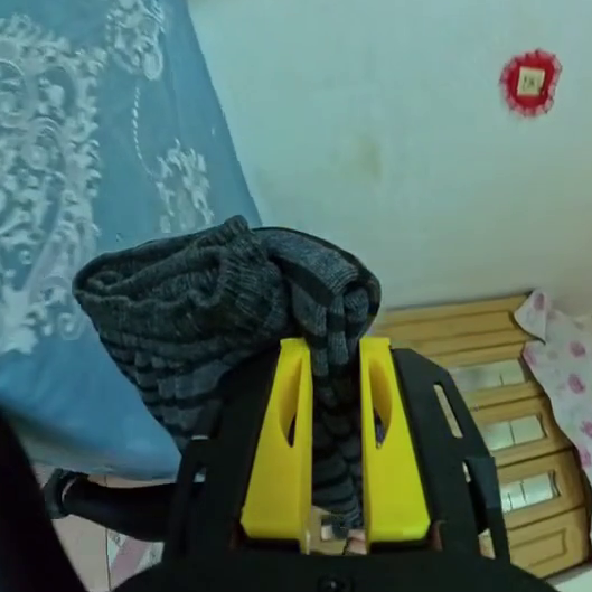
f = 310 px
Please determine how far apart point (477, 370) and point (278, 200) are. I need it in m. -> 1.703 metres.
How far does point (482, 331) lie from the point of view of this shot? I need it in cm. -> 201.9 centimetres.
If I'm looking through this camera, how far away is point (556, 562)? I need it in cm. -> 100.9 centimetres.
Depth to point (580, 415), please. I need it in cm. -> 143.1 centimetres.
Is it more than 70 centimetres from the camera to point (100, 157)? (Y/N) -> N.
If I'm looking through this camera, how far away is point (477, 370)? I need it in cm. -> 190.2 centimetres.
